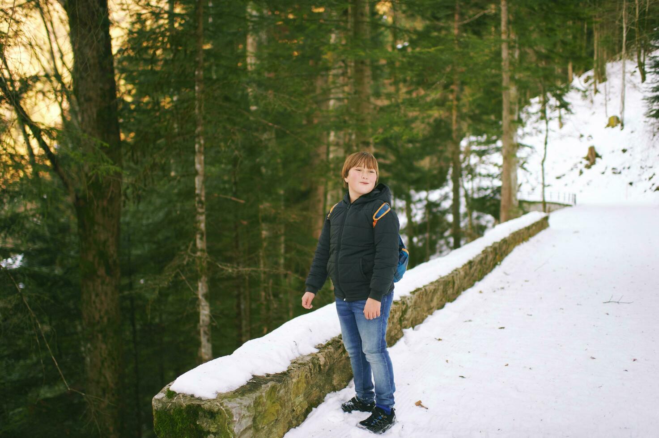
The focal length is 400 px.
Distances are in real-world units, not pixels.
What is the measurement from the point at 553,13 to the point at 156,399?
13.8 m

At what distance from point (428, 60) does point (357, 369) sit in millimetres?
7027

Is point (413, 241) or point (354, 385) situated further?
point (413, 241)

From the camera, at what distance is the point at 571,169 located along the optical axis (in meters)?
26.2

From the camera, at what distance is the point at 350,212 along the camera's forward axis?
104 inches

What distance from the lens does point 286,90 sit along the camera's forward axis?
23.4 ft

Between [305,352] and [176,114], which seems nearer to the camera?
[305,352]

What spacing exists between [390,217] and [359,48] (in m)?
5.64

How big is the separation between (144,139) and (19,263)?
14.2 feet

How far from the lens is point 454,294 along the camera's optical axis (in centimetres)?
564

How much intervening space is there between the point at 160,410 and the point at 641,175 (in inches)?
503

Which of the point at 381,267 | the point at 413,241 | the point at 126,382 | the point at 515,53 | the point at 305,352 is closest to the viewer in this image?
the point at 381,267

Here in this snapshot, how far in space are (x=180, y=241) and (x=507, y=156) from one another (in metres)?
10.6

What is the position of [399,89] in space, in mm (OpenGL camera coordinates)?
(2200, 4082, -12695)

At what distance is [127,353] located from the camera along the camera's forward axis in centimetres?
1278

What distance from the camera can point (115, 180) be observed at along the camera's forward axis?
600 centimetres

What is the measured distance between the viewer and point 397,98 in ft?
31.0

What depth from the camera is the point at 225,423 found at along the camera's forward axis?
2.12 metres

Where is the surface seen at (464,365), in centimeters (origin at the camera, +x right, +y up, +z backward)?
(120, -131, -359)

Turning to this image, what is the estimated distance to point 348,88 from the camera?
11.5m

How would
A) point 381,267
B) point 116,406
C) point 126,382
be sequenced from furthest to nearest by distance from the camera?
point 126,382
point 116,406
point 381,267

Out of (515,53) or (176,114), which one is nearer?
(176,114)

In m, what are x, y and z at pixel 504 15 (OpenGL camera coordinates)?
(5.01, 5.82, -11.53)
